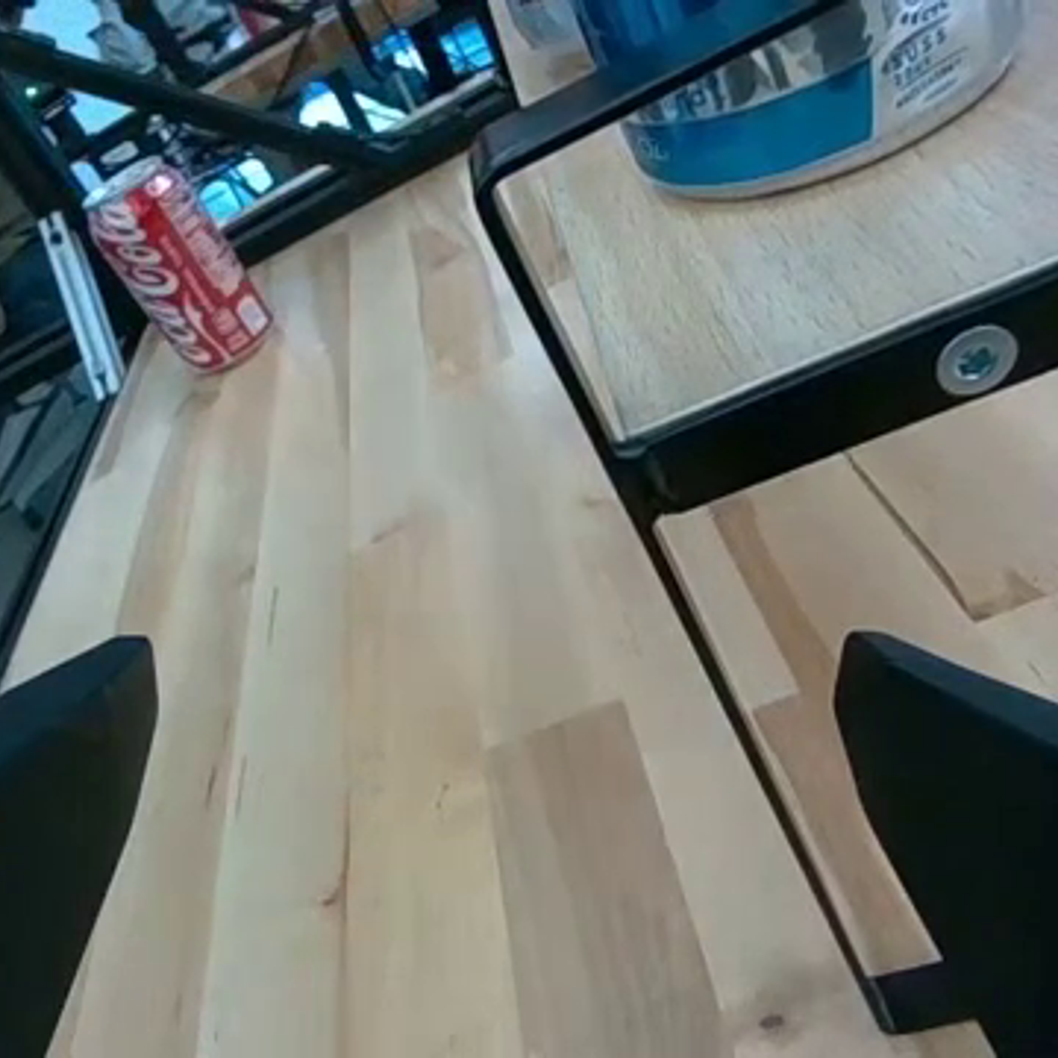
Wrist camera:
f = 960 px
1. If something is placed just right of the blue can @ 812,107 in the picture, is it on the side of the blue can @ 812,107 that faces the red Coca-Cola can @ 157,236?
No
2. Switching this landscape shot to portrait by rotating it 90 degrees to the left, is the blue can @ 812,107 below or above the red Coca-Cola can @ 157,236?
Above
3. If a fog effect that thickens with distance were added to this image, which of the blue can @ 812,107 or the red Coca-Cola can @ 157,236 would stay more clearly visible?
The blue can
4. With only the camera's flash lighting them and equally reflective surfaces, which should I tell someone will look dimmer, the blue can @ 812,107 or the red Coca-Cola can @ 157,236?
The red Coca-Cola can
